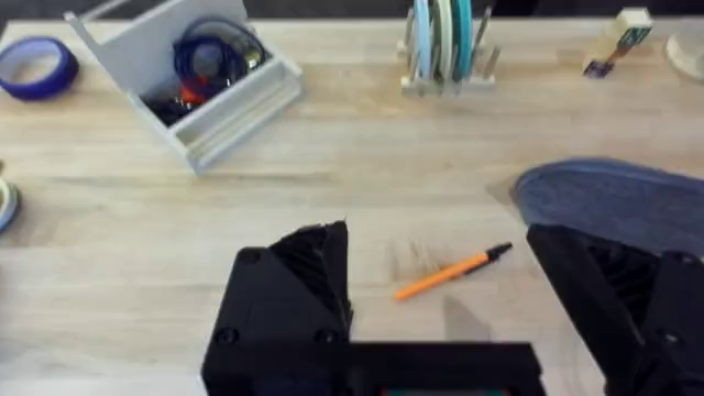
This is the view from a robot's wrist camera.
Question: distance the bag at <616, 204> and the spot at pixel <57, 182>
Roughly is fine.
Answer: 63 centimetres.

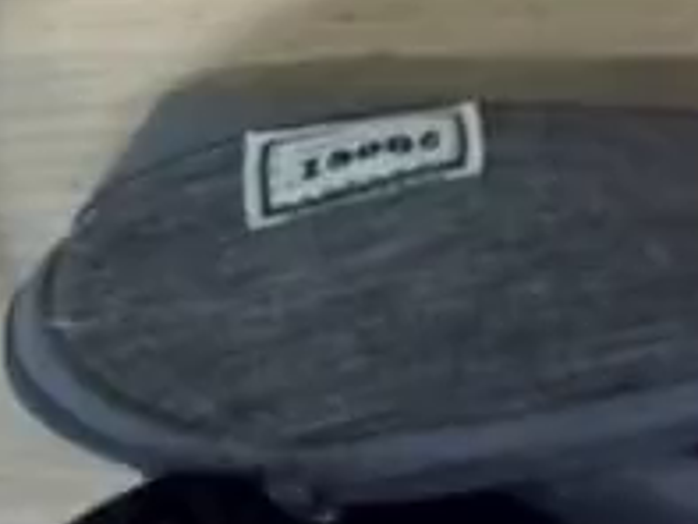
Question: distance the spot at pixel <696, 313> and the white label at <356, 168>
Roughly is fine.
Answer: 6 centimetres.

